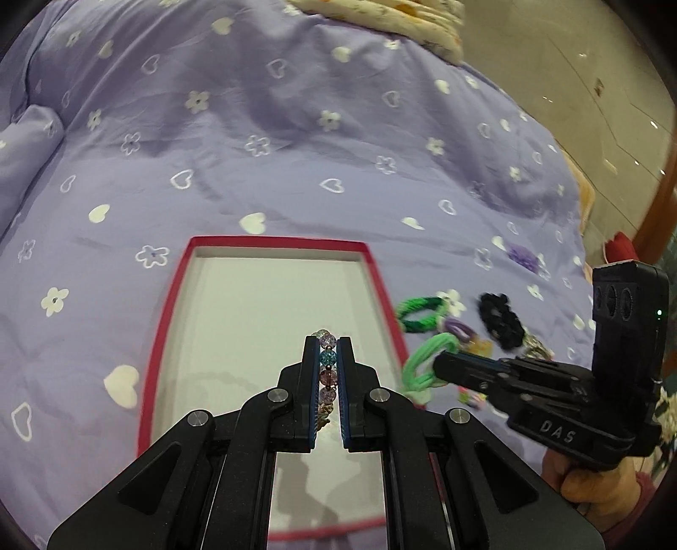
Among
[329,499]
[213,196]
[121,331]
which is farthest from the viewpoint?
[213,196]

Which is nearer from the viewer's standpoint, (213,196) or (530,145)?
(213,196)

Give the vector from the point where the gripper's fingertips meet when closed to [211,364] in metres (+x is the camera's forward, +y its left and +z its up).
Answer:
(0.070, 0.098, -0.039)

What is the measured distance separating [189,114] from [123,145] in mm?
135

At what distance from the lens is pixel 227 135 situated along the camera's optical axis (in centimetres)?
36.7

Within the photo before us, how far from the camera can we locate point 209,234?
31.0 cm

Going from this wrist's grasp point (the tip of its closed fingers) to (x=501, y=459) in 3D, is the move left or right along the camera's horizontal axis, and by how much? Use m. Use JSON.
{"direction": "right", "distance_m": 0.046}

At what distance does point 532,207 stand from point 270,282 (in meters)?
0.710

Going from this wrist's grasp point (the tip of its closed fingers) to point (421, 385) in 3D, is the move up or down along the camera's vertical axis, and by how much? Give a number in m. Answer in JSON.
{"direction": "down", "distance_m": 0.039}

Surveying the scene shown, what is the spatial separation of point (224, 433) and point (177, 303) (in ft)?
0.654

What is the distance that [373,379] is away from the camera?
0.090 meters

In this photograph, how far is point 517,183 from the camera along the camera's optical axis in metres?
0.511

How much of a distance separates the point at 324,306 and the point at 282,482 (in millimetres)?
176

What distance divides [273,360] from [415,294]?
7.41 inches

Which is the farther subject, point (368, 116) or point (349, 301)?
point (368, 116)

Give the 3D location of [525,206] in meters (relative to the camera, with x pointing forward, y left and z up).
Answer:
(0.537, -0.539, 0.196)

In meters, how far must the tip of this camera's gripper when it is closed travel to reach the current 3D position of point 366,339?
0.128

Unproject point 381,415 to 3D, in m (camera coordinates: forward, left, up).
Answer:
(0.072, -0.017, -0.043)

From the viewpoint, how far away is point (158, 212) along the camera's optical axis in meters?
0.297

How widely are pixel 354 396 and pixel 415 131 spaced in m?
0.554

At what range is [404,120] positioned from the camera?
45.7cm

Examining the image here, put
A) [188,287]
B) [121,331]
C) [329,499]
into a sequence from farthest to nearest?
[188,287], [121,331], [329,499]

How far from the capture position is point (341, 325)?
0.257 m

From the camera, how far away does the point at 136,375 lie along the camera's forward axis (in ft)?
0.555

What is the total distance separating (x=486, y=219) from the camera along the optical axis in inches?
19.64

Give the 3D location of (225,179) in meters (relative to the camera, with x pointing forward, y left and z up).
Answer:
(0.355, 0.152, 0.149)
